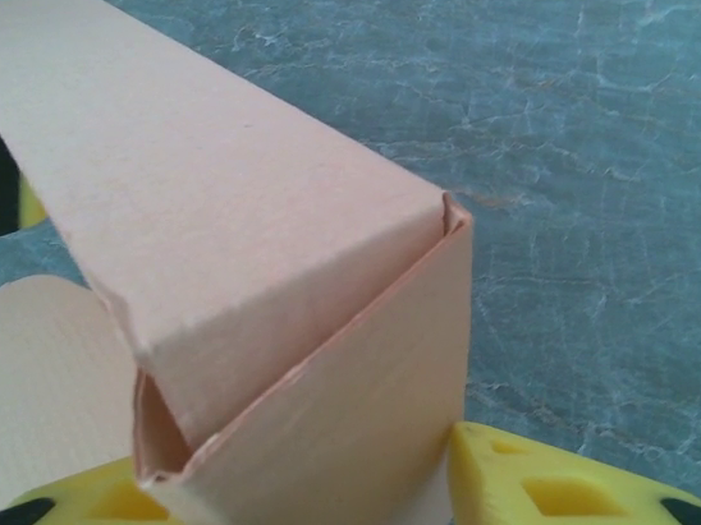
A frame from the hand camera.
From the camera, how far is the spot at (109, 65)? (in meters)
I'd estimate 0.099 m.
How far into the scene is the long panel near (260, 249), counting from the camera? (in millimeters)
58 mm or so.
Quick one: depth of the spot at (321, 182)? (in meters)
That's 0.068 m.
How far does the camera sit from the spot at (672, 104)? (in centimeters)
That's 26.4 cm.
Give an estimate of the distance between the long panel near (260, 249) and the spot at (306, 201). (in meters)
approx 0.010 m
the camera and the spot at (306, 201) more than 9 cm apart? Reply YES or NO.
NO
